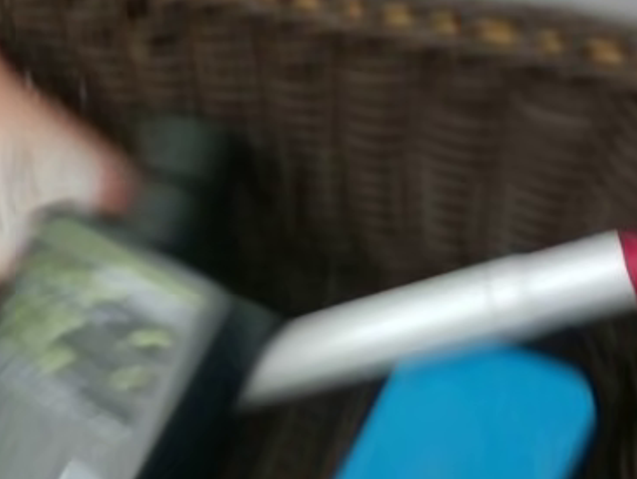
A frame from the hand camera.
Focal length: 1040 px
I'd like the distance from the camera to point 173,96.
Approx. 13.5 inches
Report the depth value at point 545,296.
Approx. 11.8 inches
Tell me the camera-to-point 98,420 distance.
Approx. 11.8 inches
